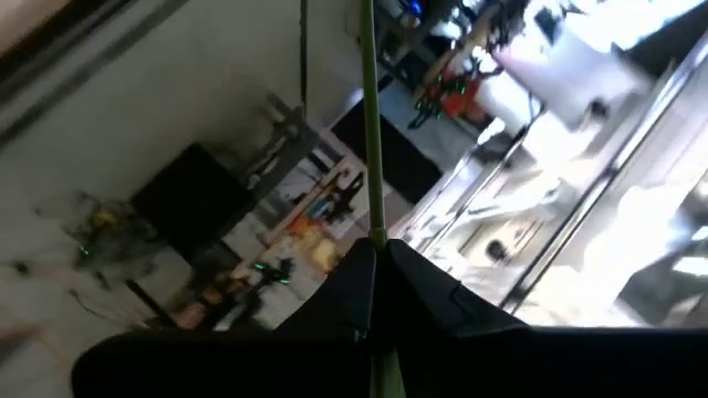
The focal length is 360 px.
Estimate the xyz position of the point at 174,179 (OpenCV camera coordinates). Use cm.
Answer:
(-119.6, -11.1, 241.1)

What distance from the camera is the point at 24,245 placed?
6.075 ft

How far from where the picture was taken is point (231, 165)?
3.102 metres

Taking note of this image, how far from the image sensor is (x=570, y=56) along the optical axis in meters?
3.840

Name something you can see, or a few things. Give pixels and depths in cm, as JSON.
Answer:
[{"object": "green stem", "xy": [377, 215], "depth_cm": 10.8}]

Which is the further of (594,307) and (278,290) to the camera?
(278,290)

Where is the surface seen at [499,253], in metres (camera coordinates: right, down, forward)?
(1.747, 0.683, 4.261)

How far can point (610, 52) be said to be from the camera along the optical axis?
12.311 ft

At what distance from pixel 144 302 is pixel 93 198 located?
1433mm

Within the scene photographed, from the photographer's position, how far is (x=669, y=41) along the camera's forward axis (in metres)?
3.604

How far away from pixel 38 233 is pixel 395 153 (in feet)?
11.910

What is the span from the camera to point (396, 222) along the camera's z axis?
4733 millimetres

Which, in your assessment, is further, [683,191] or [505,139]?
[505,139]

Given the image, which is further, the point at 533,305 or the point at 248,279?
the point at 248,279

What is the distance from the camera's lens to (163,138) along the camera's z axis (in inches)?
85.08

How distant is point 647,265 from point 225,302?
3.075m

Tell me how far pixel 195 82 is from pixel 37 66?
1921 mm

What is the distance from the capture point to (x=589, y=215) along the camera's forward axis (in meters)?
2.803
